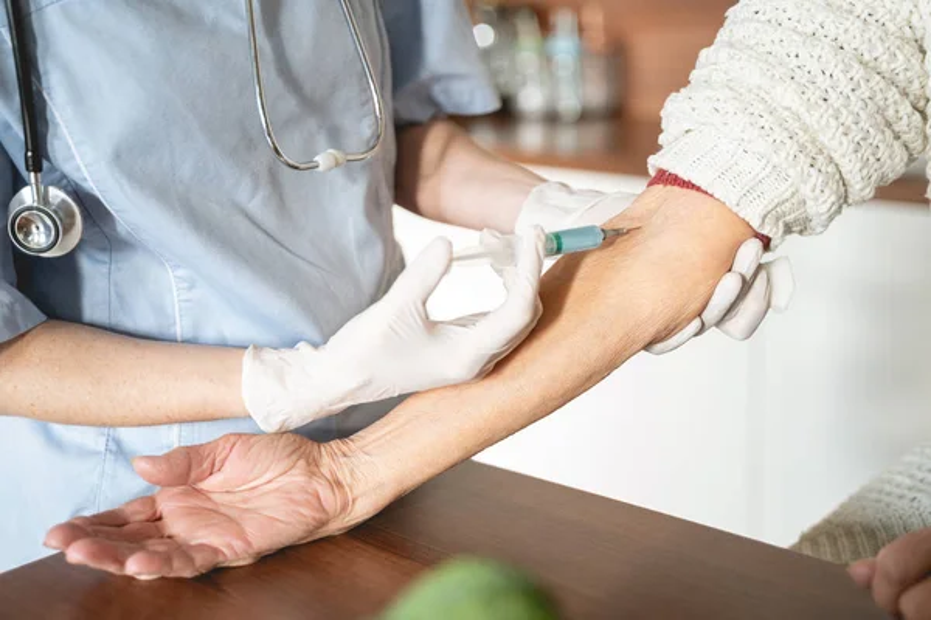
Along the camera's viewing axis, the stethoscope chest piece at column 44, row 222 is 93 cm out.
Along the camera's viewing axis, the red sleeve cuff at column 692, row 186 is 105 cm out.
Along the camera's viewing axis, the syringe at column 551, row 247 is 97 cm out.
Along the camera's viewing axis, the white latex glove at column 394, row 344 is 94 cm out.
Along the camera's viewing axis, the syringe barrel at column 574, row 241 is 99 cm out.
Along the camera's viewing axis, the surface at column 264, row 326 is 103 cm out.
